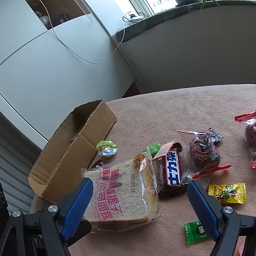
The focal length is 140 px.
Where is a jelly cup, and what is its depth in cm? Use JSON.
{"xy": [107, 148], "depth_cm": 26.2}
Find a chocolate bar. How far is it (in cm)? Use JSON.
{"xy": [171, 173], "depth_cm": 16.6}
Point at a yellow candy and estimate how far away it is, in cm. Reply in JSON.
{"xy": [227, 193], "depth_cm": 12.4}
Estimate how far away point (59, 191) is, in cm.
22.0
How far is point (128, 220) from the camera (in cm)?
13.9
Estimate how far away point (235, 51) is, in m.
0.411
